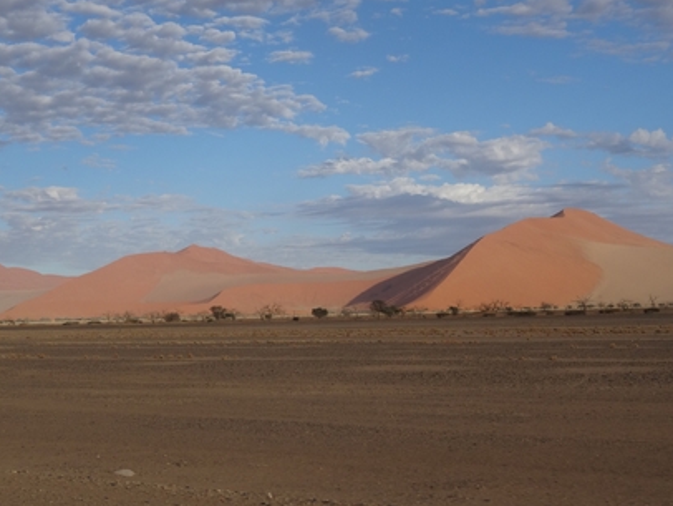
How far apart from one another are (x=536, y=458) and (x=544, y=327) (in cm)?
4394

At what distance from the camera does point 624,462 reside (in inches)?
508

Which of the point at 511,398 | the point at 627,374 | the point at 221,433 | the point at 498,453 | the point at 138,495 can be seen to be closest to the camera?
the point at 138,495

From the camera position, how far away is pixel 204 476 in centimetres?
1265

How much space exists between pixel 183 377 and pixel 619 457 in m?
17.8

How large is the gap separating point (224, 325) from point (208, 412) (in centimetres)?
5934

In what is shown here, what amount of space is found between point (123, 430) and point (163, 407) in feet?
11.7

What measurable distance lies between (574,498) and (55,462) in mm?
7408

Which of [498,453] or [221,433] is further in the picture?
[221,433]

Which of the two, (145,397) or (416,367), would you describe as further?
(416,367)

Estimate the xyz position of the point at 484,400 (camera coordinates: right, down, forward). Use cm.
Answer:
(306, 305, 2081)

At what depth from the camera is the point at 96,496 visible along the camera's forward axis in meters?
11.3

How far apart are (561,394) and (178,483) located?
11.7 meters

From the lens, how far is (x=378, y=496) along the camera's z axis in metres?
11.1

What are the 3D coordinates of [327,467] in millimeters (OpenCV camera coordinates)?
(-122, 2796, 13140)

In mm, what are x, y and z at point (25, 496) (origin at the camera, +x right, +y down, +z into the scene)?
(-3576, 2805, 11477)

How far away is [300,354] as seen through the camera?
126 ft

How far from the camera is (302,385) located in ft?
82.8

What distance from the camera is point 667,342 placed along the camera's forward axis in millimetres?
39975

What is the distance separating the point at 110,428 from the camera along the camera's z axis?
17.8 meters

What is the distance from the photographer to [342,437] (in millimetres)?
15923

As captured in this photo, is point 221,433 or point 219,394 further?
point 219,394

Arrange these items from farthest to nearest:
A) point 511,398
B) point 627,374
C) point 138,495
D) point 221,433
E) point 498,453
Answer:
point 627,374
point 511,398
point 221,433
point 498,453
point 138,495
